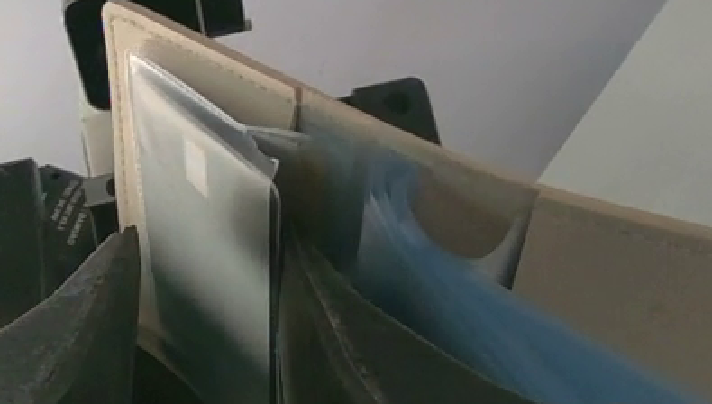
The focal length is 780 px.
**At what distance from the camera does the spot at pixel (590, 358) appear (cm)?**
Maybe 11.5 centimeters.

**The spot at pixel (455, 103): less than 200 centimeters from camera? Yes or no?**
yes

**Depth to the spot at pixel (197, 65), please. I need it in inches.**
Depth: 5.6 inches.

